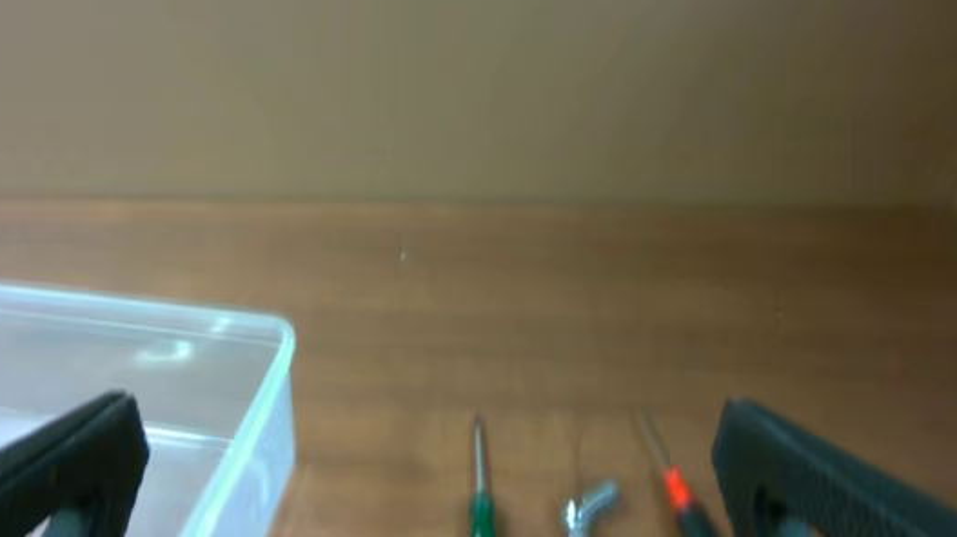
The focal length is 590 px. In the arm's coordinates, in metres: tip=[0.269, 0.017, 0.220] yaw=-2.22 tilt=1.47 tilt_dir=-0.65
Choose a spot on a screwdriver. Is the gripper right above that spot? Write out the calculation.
Screwdriver: pixel (681, 492)
Going straight down, the gripper lands: below the picture
Gap right in the picture ≈ 0.135 m
Gap up in the picture ≈ 0.133 m
Picture right, in the arm's axes = (cos(yaw), sin(yaw)) = (cos(-2.22), sin(-2.22)) = (-0.605, -0.797)
Picture up, in the arm's axes = (-sin(yaw), cos(yaw)) = (0.797, -0.605)
Move = gap right × picture right + gap up × picture up = 0.135 × (-0.605, -0.797) + 0.133 × (0.797, -0.605) = (0.024, -0.188) m
New position = tip + move = (0.269, 0.017) + (0.024, -0.188) = (0.293, -0.171) m
Length of the move = √(0.024² + (-0.188)²) = 0.190 m
Lined up (within 0.02 m)? 0.190 ≥ 0.02, so no
